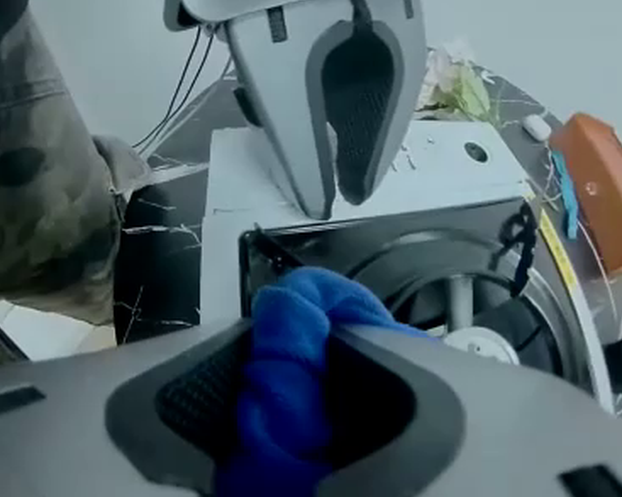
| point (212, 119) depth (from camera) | 27.8 cm |
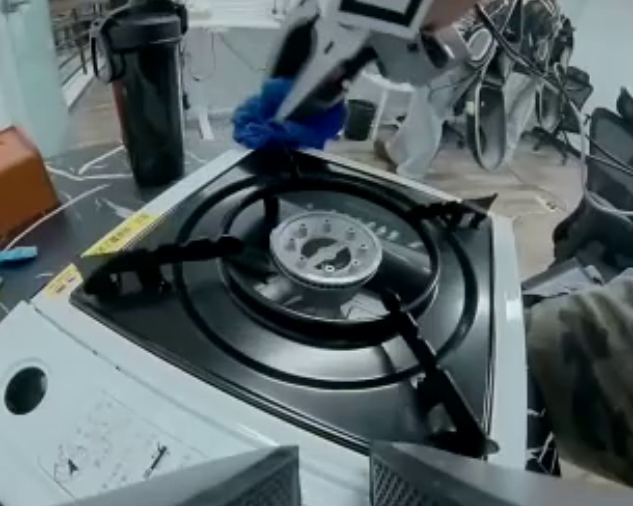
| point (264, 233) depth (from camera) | 20.1 cm |
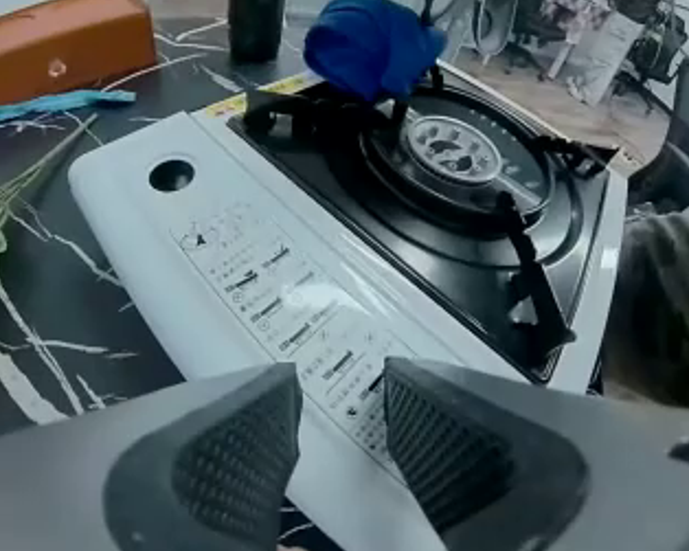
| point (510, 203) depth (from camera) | 15.8 cm |
